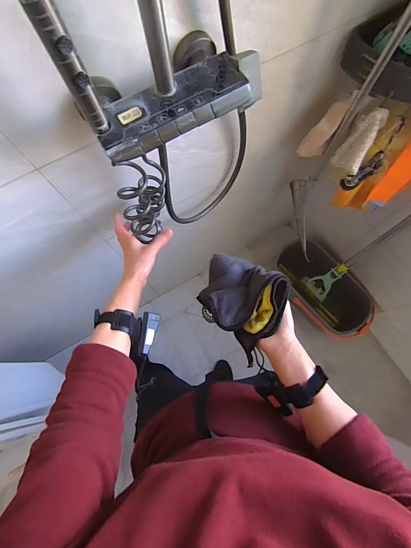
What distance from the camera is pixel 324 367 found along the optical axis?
1.432 metres

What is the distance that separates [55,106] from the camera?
0.348m

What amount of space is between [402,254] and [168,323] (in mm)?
994

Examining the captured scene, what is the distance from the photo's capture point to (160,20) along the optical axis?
0.887 ft

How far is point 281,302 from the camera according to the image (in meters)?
0.451

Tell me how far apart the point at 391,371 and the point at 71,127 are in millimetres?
1491

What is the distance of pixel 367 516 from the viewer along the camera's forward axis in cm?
21.7

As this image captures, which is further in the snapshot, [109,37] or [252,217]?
[252,217]

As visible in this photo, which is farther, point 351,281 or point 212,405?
point 351,281

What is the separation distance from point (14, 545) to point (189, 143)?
1.868 feet

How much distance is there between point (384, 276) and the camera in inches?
43.00

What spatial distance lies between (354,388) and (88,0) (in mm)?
1587

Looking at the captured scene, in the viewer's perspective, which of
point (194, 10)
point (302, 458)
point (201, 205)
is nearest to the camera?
point (302, 458)

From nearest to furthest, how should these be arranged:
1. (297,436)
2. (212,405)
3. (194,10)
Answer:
(194,10) < (297,436) < (212,405)

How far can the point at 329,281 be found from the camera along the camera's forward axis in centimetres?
110.1

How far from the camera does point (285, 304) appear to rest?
0.455m

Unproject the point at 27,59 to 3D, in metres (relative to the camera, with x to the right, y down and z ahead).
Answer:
(-0.191, -0.230, 0.288)

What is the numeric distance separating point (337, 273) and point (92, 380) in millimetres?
954

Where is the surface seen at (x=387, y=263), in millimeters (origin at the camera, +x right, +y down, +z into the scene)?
(663, -40, 1047)

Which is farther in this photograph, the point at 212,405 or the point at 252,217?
the point at 252,217

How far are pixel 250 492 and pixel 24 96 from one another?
0.466 meters

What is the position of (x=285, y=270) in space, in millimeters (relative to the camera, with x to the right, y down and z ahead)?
(367, -19, 1324)

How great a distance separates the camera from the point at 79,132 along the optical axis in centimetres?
39.9
